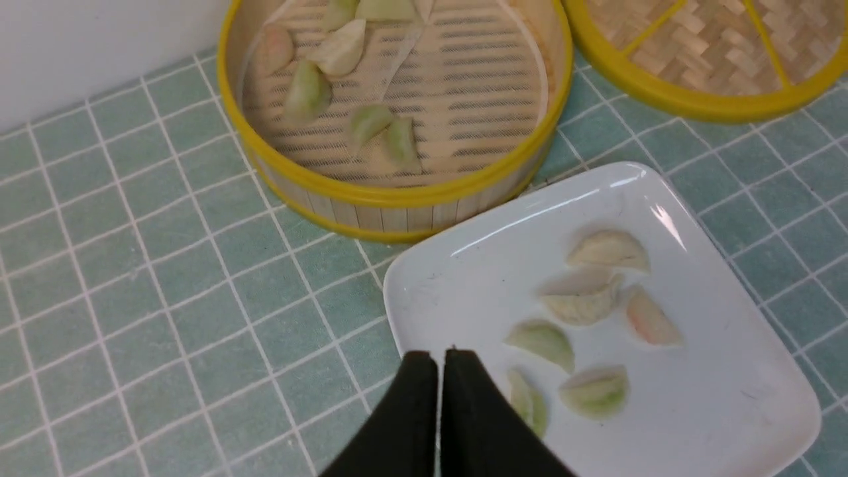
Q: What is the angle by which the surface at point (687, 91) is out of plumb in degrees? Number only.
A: 81
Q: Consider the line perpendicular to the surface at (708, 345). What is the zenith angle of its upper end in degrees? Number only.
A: 1
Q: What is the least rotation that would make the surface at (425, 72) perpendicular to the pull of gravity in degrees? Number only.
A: 3
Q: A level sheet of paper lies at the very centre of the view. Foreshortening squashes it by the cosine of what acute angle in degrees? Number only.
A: 24
